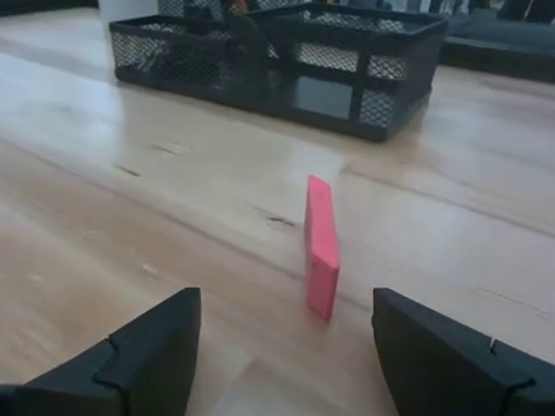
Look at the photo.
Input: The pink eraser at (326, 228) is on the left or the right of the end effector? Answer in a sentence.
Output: In the photo, the pink eraser at (326, 228) is found to the right of the gripper.
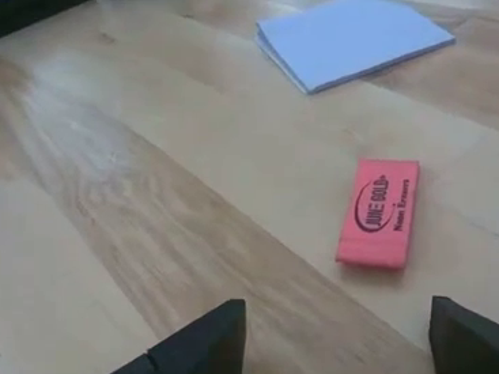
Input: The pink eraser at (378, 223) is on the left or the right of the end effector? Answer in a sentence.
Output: In the photo, the pink eraser at (378, 223) is found to the right of the gripper.
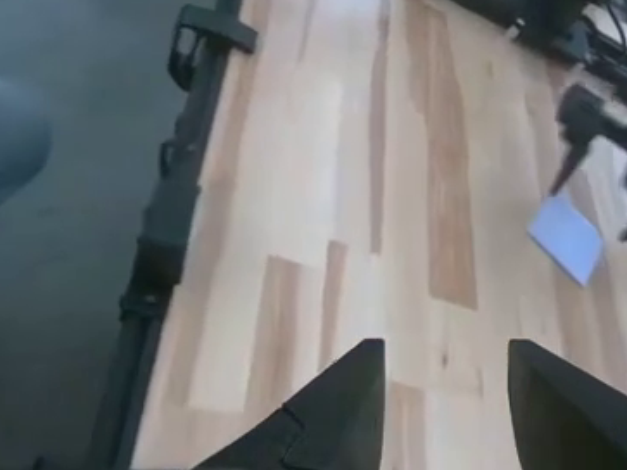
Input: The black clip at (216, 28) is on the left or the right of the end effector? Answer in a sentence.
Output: In the photo, the black clip at (216, 28) is found to the left of the gripper.
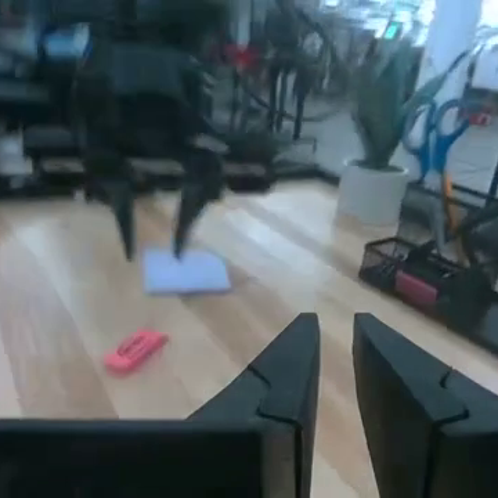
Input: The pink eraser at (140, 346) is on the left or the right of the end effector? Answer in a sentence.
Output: In the photo, the pink eraser at (140, 346) is found to the left of the gripper.
